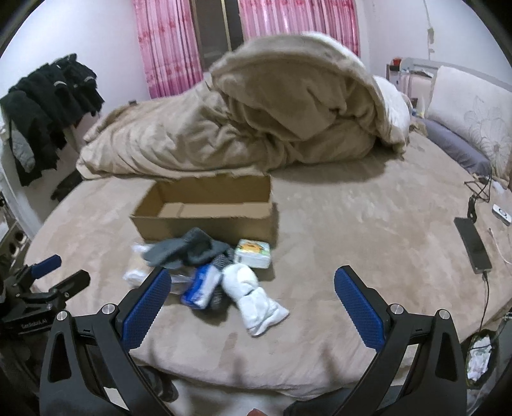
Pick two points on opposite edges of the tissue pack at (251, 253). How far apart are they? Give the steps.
Real size ~ 4.7 cm
Edges: (235, 251), (271, 256)
Size in pixels = sqrt((271 - 235)**2 + (256 - 251)**2) = 36 px
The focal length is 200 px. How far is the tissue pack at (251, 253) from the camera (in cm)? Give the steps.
Distance = focal length * real size / size in pixels = 200 * 4.7 / 36 = 26.1 cm
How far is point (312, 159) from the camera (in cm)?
50.2
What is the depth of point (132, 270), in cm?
26.4
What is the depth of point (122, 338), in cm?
5.6
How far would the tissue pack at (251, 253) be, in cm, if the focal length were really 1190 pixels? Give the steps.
Distance = focal length * real size / size in pixels = 1190 * 4.7 / 36 = 155.4 cm
